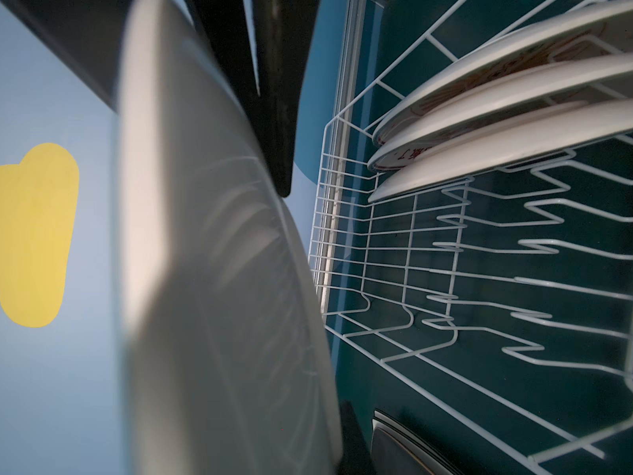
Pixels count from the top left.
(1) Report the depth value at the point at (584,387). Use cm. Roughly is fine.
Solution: 20 cm
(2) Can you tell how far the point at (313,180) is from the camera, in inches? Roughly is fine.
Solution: 22 in
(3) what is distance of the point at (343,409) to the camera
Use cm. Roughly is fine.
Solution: 8 cm
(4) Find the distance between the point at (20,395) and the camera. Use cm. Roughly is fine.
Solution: 36 cm
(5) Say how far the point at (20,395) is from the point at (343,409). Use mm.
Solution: 543 mm
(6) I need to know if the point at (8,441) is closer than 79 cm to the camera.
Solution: Yep
